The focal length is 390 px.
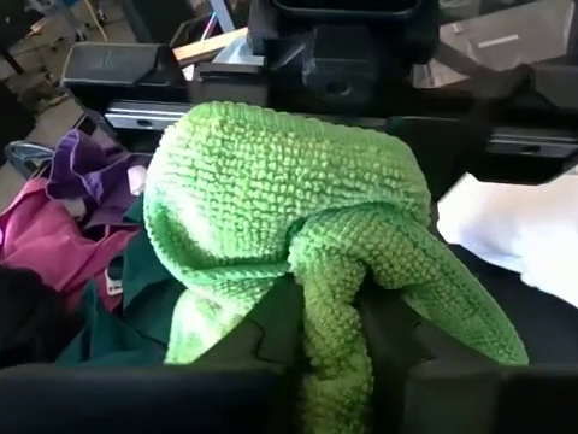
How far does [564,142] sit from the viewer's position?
0.404 feet

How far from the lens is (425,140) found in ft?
0.436

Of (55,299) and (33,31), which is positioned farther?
(33,31)

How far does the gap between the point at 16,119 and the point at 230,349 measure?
12.853 ft

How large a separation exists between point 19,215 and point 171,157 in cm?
40.5

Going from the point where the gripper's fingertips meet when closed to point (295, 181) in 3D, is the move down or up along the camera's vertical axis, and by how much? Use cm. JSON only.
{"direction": "up", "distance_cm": 2.8}

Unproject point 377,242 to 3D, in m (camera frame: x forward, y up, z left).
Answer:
(0.087, -0.006, -0.020)

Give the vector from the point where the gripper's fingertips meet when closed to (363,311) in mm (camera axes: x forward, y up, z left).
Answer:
(-29, 1, -5)

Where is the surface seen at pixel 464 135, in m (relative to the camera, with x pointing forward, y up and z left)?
(0.130, 0.027, -0.059)

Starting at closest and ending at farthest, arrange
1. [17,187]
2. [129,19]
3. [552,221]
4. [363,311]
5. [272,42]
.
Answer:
[363,311] < [272,42] < [552,221] < [17,187] < [129,19]

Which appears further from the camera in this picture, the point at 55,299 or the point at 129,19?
the point at 129,19

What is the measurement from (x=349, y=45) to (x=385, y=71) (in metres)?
0.015

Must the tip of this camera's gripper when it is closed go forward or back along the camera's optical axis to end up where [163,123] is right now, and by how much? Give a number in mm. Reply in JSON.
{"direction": "forward", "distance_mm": 32}

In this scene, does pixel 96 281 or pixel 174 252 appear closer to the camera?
pixel 174 252

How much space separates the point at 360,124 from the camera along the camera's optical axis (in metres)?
0.135

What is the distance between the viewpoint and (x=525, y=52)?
15.84 inches

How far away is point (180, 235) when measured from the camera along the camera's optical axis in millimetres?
101

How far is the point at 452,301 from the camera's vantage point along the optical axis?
9.4 centimetres

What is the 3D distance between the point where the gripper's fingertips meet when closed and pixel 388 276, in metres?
0.025

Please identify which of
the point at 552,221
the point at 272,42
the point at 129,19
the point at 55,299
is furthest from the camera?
the point at 129,19

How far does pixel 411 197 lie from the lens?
91 millimetres

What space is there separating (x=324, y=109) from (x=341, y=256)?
0.067 m

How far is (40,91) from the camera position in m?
3.678

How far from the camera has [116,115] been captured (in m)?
0.139

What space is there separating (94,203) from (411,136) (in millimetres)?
385

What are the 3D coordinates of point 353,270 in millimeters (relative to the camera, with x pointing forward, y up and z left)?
(86, -12, -14)

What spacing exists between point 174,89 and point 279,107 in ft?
0.119
